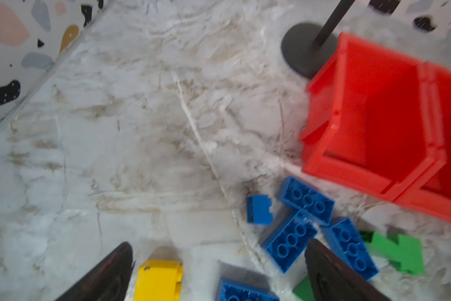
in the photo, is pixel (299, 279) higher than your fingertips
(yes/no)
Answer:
no
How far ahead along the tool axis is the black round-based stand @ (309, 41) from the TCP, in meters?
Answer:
0.297 meters
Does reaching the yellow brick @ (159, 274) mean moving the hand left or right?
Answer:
left
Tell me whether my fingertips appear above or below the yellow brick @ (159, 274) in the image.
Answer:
above
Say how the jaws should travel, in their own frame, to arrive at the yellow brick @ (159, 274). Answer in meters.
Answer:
0.058 meters left, 0.095 meters down and 0.047 meters forward
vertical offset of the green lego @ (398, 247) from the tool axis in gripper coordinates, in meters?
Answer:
0.102 meters down
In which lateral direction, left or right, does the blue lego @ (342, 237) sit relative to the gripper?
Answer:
right
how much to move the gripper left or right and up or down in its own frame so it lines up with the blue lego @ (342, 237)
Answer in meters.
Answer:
0.161 meters right and 0.103 meters down
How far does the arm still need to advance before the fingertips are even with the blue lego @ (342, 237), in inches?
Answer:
3.6 inches
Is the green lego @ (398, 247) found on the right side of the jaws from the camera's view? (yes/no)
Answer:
yes
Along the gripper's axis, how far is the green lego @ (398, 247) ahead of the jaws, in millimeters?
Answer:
77 millimeters
